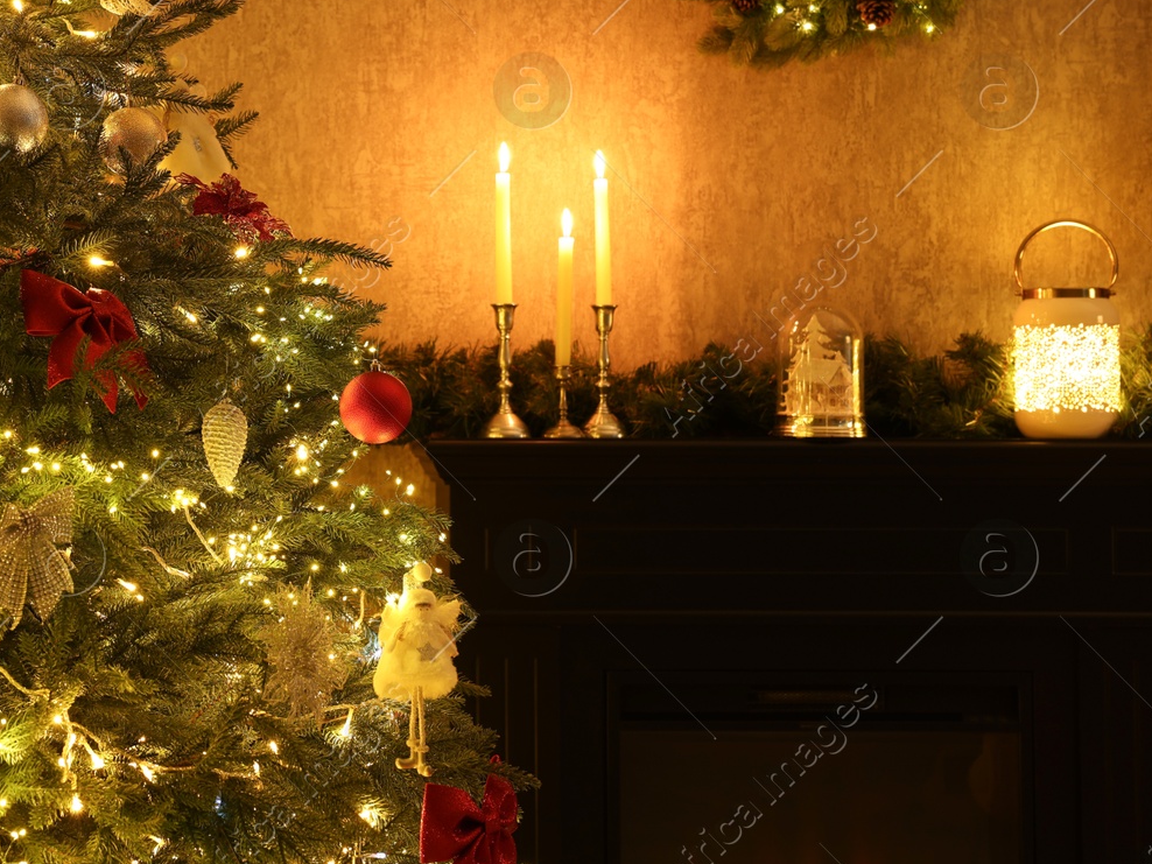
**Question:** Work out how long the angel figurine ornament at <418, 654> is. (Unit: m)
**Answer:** 0.18

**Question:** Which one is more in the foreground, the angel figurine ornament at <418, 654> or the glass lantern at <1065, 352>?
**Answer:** angel figurine ornament

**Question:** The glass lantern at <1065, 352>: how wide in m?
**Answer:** 0.14

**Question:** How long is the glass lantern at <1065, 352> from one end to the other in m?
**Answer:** 0.28

